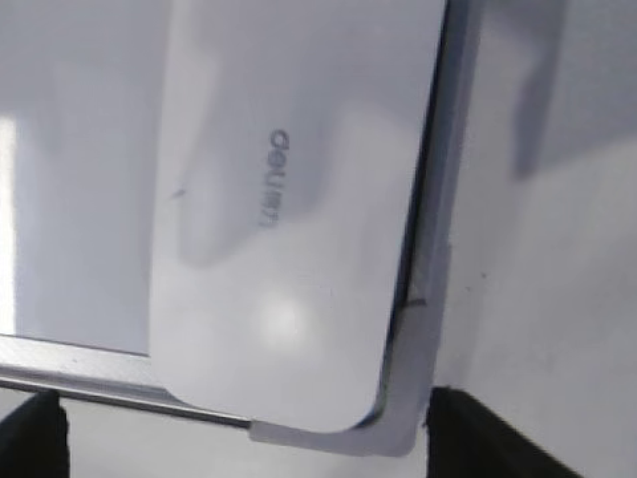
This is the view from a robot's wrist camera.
Under 3.1 cm from my fingertips to the eraser at column 287, row 199?
No.
